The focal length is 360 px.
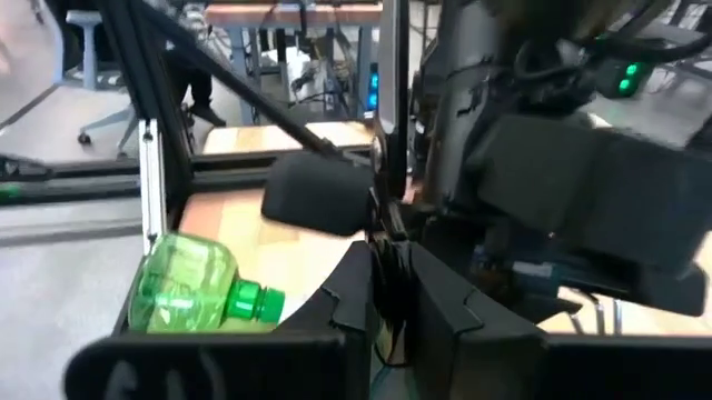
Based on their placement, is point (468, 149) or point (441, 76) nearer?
point (468, 149)

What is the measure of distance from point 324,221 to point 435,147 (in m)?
0.067

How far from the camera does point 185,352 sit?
0.034 metres

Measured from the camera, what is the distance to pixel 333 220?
0.115m

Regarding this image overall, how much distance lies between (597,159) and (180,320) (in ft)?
0.974

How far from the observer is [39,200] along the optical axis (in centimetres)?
45.7

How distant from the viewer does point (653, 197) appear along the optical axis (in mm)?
85

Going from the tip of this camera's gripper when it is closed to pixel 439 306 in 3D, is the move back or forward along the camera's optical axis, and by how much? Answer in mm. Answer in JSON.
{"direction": "back", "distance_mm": 40}

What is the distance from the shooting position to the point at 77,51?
1.886 meters

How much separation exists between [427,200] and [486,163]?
0.030 metres

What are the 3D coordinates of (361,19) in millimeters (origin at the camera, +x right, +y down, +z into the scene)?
(28, -777, 1566)

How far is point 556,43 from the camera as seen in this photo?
0.133m

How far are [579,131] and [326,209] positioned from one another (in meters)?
0.076

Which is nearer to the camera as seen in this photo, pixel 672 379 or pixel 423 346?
pixel 672 379

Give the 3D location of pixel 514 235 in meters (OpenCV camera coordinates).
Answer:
(0.056, 0.013, 0.125)

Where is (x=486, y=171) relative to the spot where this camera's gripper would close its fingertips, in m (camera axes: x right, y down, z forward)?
(0.036, -0.028, 0.019)

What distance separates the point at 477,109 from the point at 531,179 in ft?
0.134

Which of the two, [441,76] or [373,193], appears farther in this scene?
[441,76]

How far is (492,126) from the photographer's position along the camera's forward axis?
0.133 metres

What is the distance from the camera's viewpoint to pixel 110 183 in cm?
46.9

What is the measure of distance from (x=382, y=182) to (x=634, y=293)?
4.31 inches

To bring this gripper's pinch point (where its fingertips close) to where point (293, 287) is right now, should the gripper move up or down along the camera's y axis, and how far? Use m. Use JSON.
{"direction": "down", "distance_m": 0.072}

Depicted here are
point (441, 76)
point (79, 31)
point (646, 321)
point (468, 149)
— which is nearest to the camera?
point (468, 149)

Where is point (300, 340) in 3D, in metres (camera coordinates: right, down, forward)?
(-0.005, 0.014, 0.034)

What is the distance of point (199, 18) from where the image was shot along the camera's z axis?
1.552 metres

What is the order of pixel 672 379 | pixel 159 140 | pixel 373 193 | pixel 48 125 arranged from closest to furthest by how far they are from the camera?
pixel 672 379
pixel 373 193
pixel 159 140
pixel 48 125

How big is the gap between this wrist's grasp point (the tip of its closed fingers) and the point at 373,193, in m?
0.022
